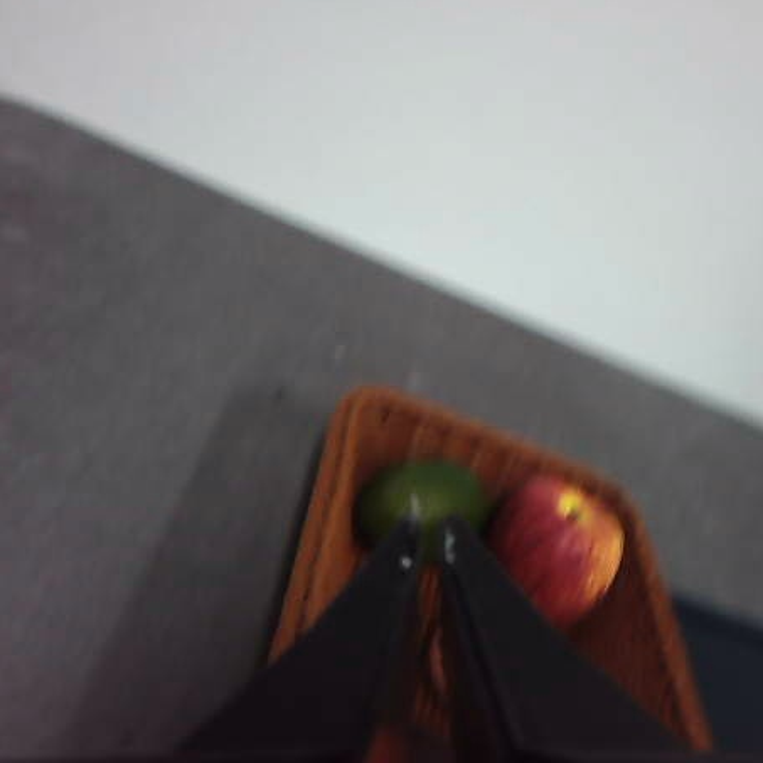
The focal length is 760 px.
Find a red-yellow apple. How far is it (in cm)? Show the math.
Location: (560, 544)
Edge pixels: (509, 494), (607, 592)
Span in pixels = sqrt((607 - 509)^2 + (592 - 494)^2) = 139 px
Physical span ≈ 7.0 cm
Distance from the camera = focal length * physical span / span in pixels = 760 * 7.0 / 139 = 38.3 cm
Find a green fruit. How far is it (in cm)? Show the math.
Location: (421, 492)
Edge pixels: (354, 511), (483, 486)
Span in pixels = sqrt((483 - 354)^2 + (511 - 486)^2) = 131 px
Physical span ≈ 7.2 cm
Distance from the camera = focal length * physical span / span in pixels = 760 * 7.2 / 131 = 41.8 cm
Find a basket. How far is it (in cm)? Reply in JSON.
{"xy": [618, 629], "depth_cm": 40.7}
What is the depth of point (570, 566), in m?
0.39
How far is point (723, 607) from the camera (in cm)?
54.5
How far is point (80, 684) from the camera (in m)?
0.31
